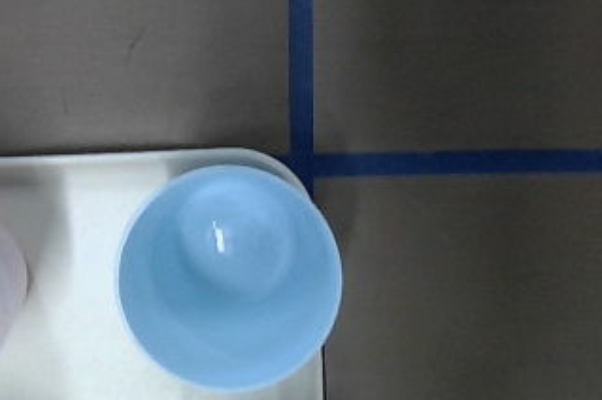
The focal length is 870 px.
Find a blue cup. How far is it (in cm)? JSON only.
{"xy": [229, 261], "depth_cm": 37.5}
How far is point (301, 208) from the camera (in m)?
0.33
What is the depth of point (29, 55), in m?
0.36
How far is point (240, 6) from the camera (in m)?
0.36
